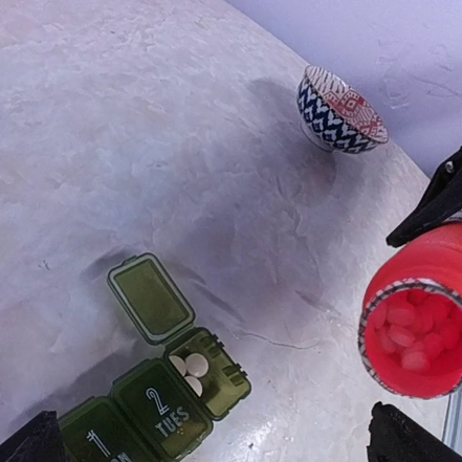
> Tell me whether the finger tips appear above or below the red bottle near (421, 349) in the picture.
below
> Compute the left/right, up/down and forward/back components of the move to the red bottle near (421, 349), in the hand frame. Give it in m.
0.065 to the right, 0.014 up, 0.015 forward
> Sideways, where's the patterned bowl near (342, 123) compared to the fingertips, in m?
0.122 to the right
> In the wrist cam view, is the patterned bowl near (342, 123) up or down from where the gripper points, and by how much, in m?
0.054 up
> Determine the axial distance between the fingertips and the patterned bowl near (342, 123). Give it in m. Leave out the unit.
0.275
